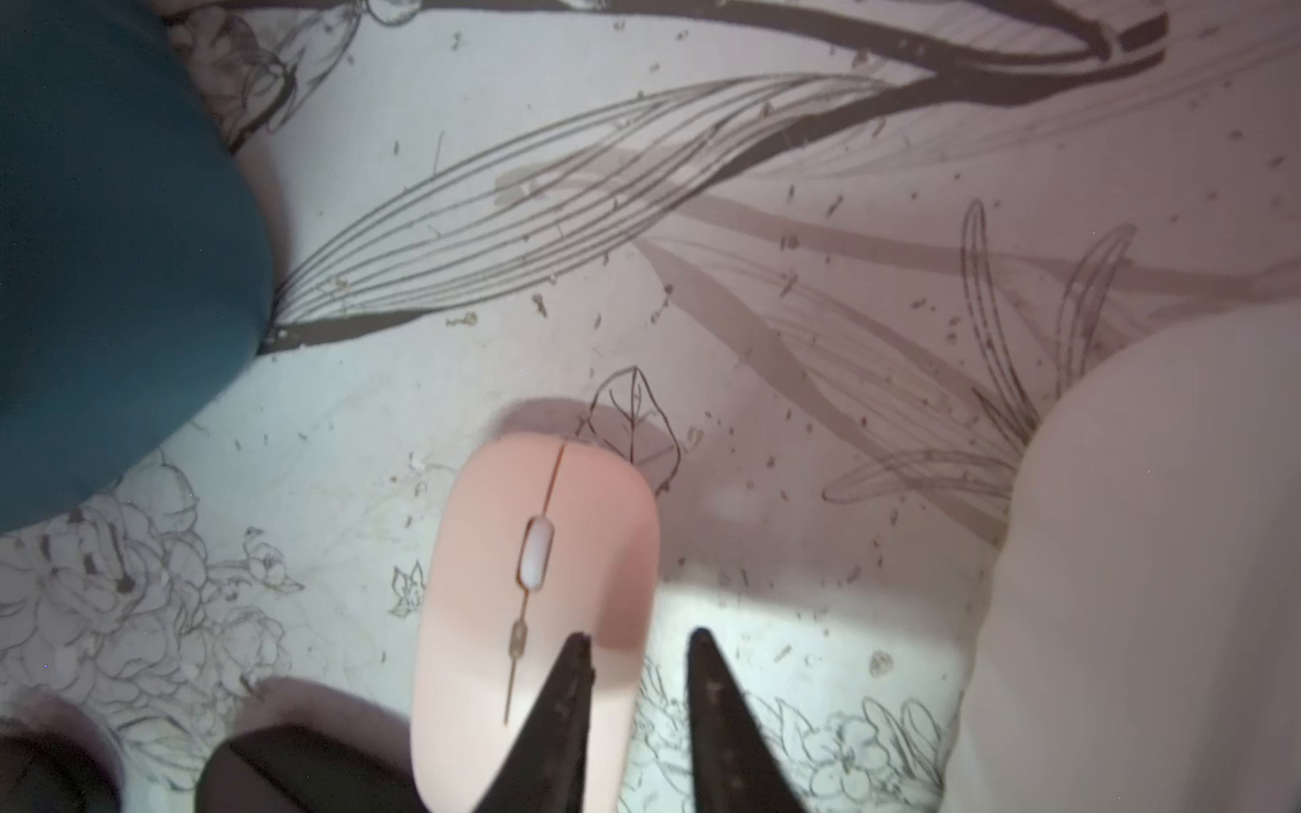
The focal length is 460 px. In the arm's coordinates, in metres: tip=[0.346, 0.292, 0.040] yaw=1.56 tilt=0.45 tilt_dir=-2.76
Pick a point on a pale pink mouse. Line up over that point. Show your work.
Pale pink mouse: at (534, 605)
Where the gripper would land: (651, 630)
Gap right in the picture ~ -0.025 m
Gap up in the picture ~ 0.006 m
Picture right, in the arm's axes = (cos(yaw), sin(yaw)) = (cos(1.56), sin(1.56)) = (0.011, 1.000)
Picture up, in the arm's axes = (-sin(yaw), cos(yaw)) = (-1.000, 0.011)
Move = gap right * picture right + gap up * picture up = -0.025 * (0.011, 1.000) + 0.006 * (-1.000, 0.011) = (-0.006, -0.025) m
Target = tip + move = (0.346, 0.292) + (-0.006, -0.025) = (0.340, 0.267) m
Distance to move = sqrt((-0.006)**2 + (-0.025)**2) = 0.026 m
Lined up before the move (within 0.02 m)? 0.026 >= 0.02, so no
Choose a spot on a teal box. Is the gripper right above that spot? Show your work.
Teal box: at (106, 247)
Where the gripper would land: (651, 630)
Gap right in the picture ~ -0.113 m
Gap up in the picture ~ 0.080 m
Picture right, in the arm's axes = (cos(yaw), sin(yaw)) = (cos(1.56), sin(1.56)) = (0.011, 1.000)
Picture up, in the arm's axes = (-sin(yaw), cos(yaw)) = (-1.000, 0.011)
Move = gap right * picture right + gap up * picture up = -0.113 * (0.011, 1.000) + 0.080 * (-1.000, 0.011) = (-0.081, -0.112) m
Target = tip + move = (0.346, 0.292) + (-0.081, -0.112) = (0.265, 0.180) m
Distance to move = sqrt((-0.081)**2 + (-0.112)**2) = 0.138 m
Lined up (within 0.02 m)? 0.138 >= 0.02, so no
